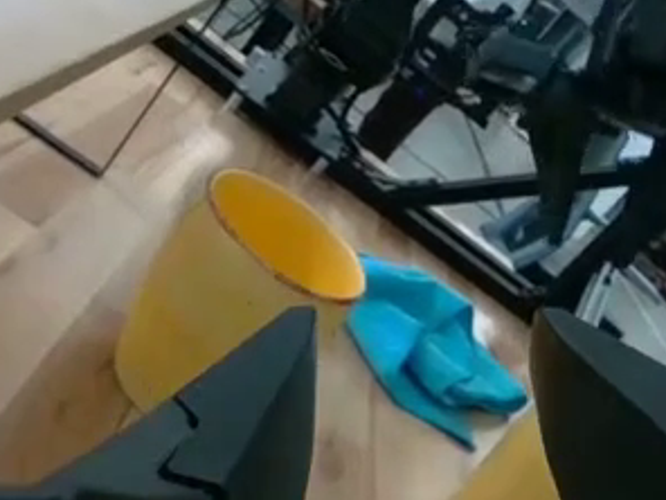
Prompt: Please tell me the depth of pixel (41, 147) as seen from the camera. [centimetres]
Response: 46.4 centimetres.

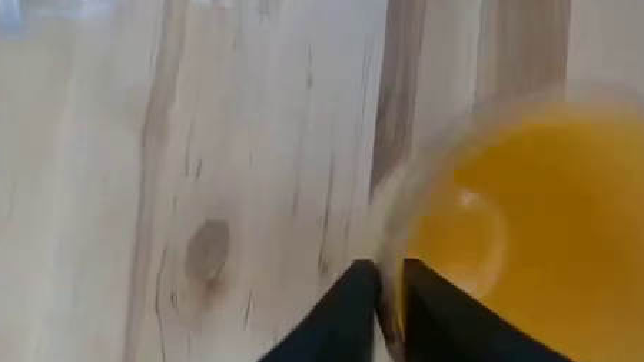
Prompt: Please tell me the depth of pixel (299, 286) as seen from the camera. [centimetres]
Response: 19.8 centimetres.

